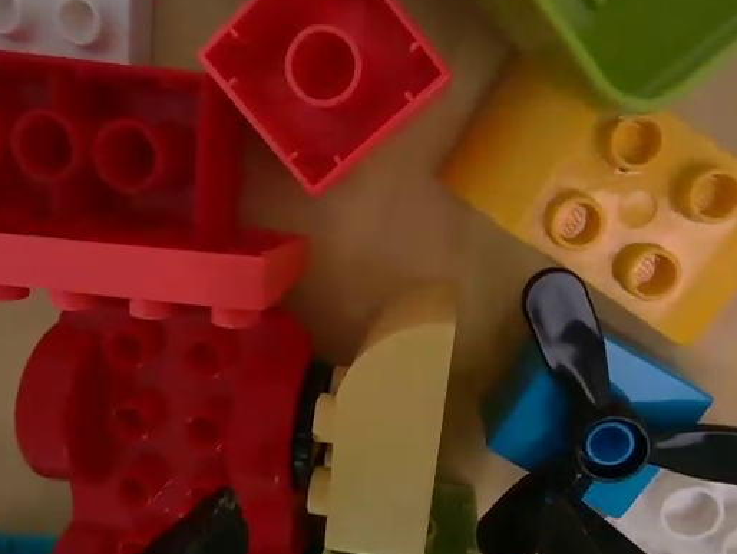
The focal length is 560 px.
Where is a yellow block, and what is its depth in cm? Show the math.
Location: (657, 217)
Edge pixels: (571, 267), (671, 115)
Apparent size = sqrt((671 - 571)^2 + (267 - 115)^2) = 182 px
Actual size: about 3.0 cm
Depth = focal length * actual size / apparent size = 560 * 3.0 / 182 = 9.2 cm
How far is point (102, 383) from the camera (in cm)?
12.0
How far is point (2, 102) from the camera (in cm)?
11.0
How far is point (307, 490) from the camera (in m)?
0.118
